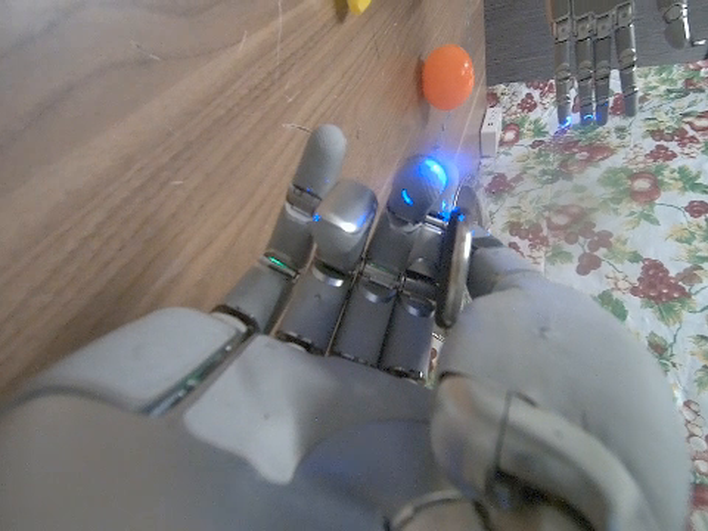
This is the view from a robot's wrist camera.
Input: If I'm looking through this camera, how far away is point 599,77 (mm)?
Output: 397
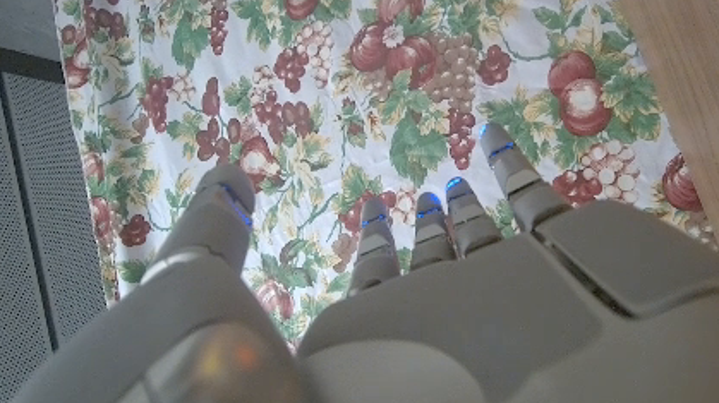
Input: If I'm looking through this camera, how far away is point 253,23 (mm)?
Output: 598
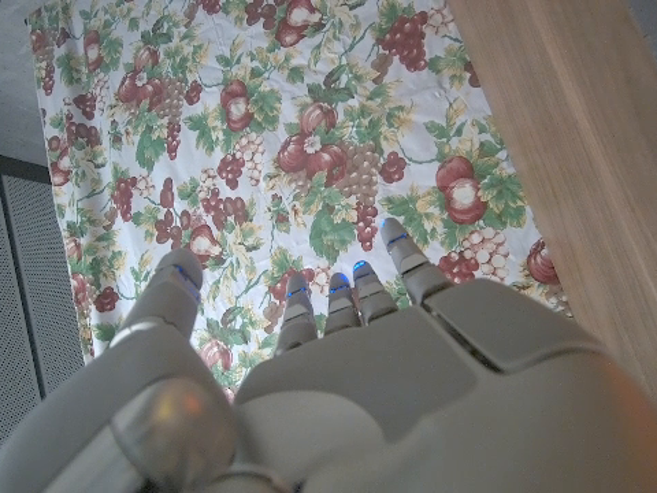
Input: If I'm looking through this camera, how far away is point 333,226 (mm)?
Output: 503
